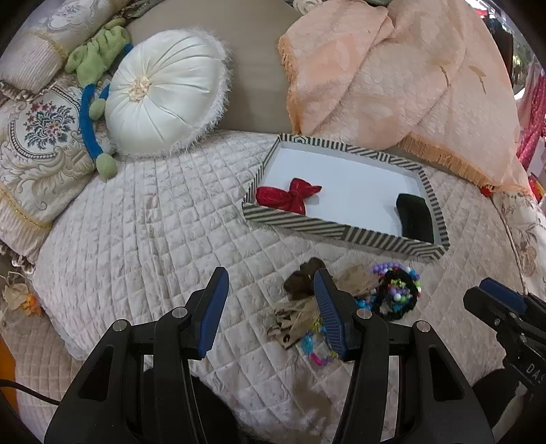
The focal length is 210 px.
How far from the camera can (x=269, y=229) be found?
0.31 m

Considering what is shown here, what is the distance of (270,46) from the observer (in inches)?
15.49

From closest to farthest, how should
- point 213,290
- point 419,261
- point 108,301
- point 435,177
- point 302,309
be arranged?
point 213,290
point 302,309
point 108,301
point 419,261
point 435,177

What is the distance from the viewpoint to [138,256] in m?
0.27

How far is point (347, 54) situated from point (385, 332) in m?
0.52

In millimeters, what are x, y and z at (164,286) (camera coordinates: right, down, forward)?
(-138, 81, 243)

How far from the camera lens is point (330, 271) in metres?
0.26

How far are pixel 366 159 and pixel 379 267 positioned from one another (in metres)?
0.26

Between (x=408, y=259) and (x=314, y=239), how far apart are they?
0.15 m

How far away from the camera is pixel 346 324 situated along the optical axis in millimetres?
71

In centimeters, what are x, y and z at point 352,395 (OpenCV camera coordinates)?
(2.3, 4.8, 4.1)

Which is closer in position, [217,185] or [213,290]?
[213,290]

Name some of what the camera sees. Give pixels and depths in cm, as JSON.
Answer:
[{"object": "tan bow", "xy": [355, 280], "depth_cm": 20.9}, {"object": "brown flower clip", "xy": [304, 277], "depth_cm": 21.1}]

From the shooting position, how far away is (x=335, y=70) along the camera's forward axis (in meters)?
0.36

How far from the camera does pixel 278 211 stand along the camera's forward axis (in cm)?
28.1

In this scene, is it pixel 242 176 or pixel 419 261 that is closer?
pixel 419 261

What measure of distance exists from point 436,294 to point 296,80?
0.49 meters

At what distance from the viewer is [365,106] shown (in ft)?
1.32
